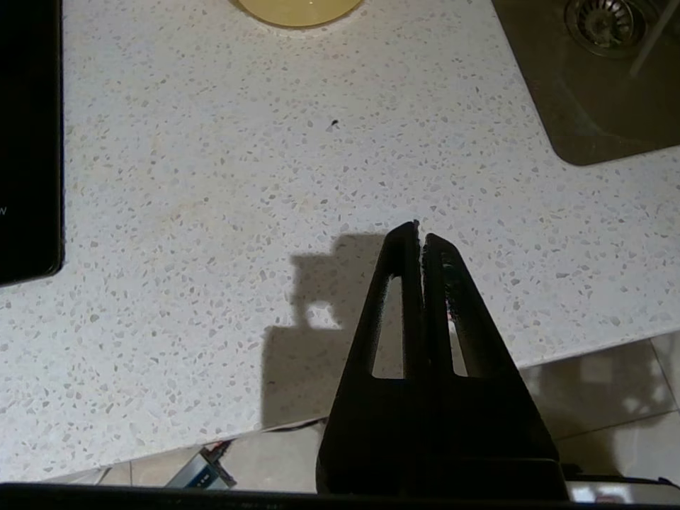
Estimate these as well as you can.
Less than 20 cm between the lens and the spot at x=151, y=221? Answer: no
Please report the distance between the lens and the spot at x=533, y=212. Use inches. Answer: That's 10 in.
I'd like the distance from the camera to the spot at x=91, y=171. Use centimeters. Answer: Roughly 30 cm from the viewpoint.
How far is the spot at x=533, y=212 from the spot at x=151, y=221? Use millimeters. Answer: It comes to 227 mm.
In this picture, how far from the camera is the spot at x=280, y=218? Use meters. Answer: About 0.28 m.
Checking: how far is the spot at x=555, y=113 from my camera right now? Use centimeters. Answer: Close to 28 cm.
